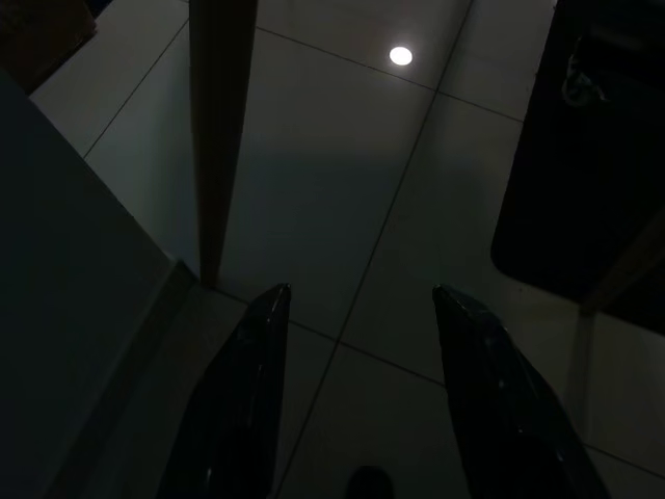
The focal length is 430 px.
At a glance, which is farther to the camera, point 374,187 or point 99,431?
point 374,187

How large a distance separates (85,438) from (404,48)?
3.120 feet

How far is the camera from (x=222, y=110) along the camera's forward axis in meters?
0.36

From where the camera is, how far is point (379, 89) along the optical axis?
921 millimetres

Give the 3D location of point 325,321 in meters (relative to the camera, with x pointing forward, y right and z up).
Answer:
(0.734, -0.016, -0.126)

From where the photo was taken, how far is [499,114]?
913 millimetres

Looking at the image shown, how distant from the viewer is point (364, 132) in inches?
34.72

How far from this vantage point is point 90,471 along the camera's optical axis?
0.60 m

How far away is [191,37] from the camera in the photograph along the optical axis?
32.5cm

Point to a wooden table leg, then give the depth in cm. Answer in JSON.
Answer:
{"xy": [220, 135], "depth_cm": 39.2}

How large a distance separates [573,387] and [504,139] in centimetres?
50.0

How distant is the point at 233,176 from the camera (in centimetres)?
46.8

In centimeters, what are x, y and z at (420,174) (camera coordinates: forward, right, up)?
(85.8, 17.2, 15.0)

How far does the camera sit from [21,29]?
2.622 ft

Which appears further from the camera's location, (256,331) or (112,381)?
(112,381)

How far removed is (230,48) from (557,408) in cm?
32.1

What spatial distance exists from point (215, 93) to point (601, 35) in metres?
0.84

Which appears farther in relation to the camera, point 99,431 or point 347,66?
point 347,66
